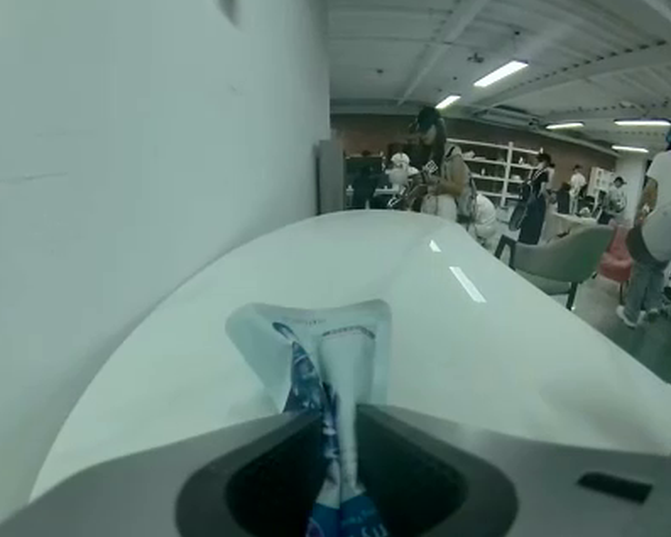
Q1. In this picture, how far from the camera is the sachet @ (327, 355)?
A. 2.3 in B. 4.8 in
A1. B. 4.8 in

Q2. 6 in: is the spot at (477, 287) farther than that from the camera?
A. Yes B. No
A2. A. Yes

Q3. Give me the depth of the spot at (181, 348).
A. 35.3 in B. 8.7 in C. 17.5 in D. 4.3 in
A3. B. 8.7 in

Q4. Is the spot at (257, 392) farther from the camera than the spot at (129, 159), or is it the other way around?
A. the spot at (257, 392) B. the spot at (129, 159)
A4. B. the spot at (129, 159)

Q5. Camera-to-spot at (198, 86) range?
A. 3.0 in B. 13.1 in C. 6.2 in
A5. B. 13.1 in

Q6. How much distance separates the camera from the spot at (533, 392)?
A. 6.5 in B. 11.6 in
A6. A. 6.5 in

